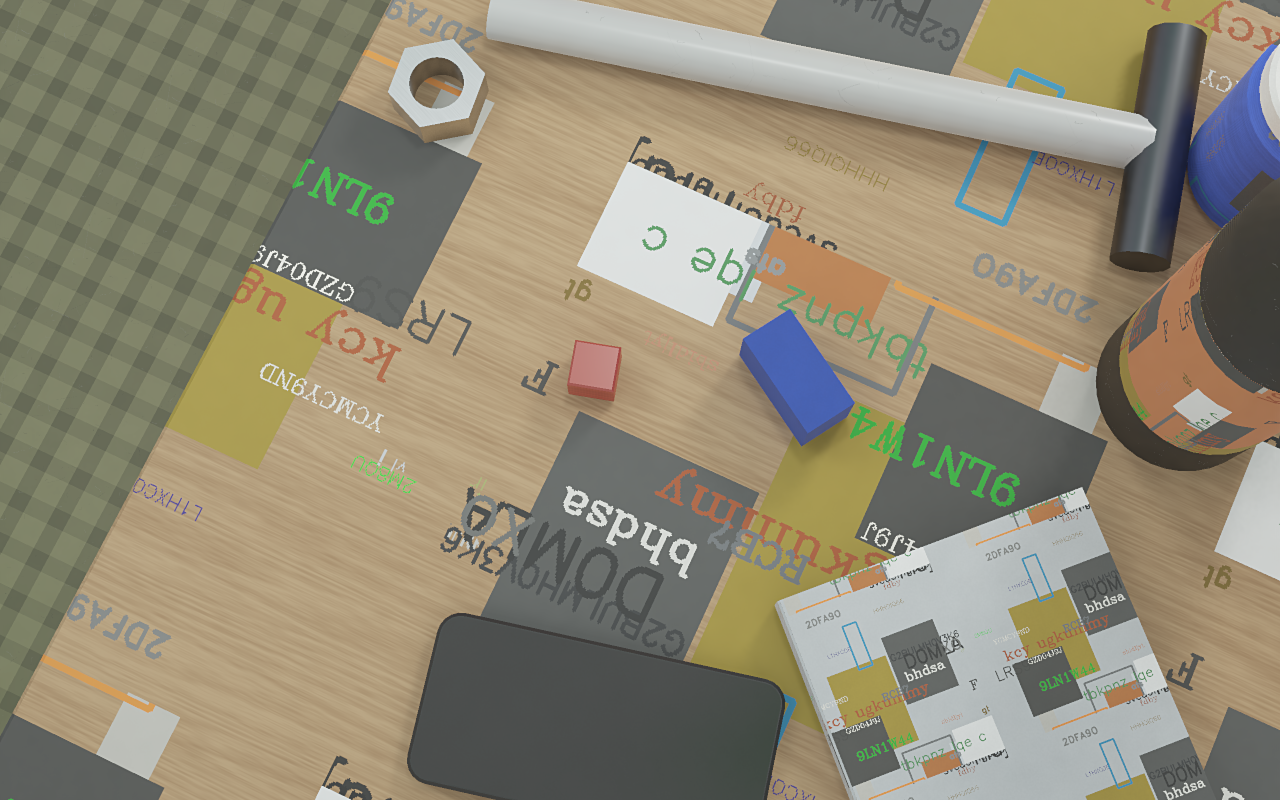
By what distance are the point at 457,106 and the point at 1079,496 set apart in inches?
12.71

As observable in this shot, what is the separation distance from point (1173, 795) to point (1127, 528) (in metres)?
0.12

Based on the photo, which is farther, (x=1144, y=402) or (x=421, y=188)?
(x=421, y=188)

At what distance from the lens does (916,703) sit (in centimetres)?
74.5

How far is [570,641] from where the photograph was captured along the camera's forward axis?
759 millimetres

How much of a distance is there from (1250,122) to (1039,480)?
17.5 centimetres

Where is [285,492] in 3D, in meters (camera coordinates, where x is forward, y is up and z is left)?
(0.781, -0.041, 0.156)

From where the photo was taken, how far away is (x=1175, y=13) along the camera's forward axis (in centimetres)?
83.0

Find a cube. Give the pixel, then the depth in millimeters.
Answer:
(594, 370), 772 millimeters

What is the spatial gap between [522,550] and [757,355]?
13.3 cm

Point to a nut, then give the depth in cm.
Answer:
[427, 67], 81.1 cm

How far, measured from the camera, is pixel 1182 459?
0.76 m

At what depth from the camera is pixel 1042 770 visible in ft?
2.43

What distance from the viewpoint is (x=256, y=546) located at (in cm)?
77.6

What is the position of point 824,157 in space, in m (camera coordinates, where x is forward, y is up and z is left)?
(0.814, 0.111, -0.084)

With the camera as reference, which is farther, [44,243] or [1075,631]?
[44,243]

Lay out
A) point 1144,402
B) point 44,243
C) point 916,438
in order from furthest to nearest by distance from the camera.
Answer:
point 44,243 > point 916,438 > point 1144,402

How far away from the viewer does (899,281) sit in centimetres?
80.2

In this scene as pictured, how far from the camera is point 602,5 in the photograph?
2.657ft
